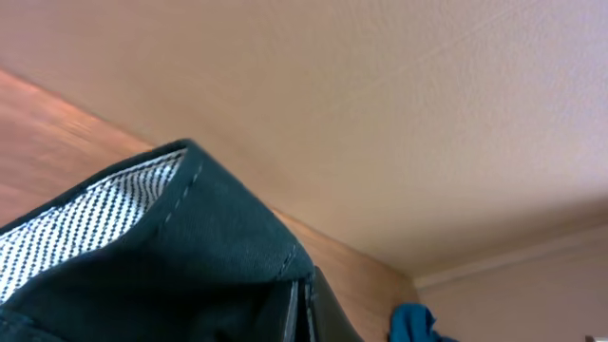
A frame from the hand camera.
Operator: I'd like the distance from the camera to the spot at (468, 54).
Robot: 11.4in.
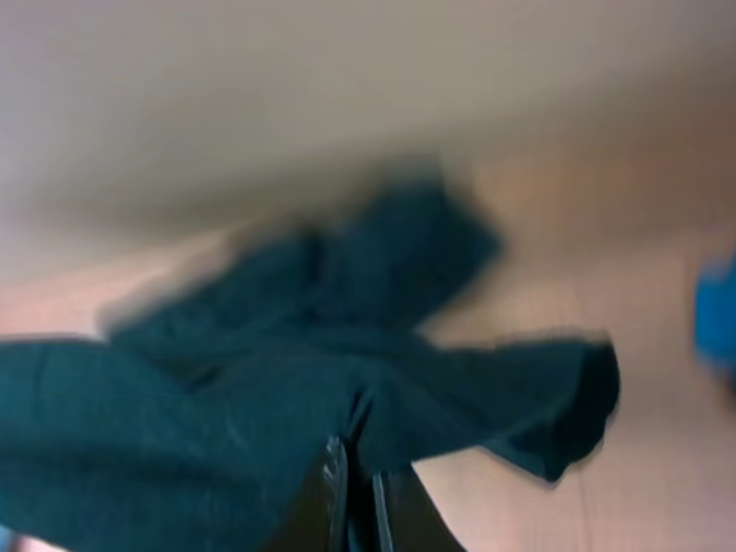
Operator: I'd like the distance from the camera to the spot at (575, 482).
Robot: 16.3in.
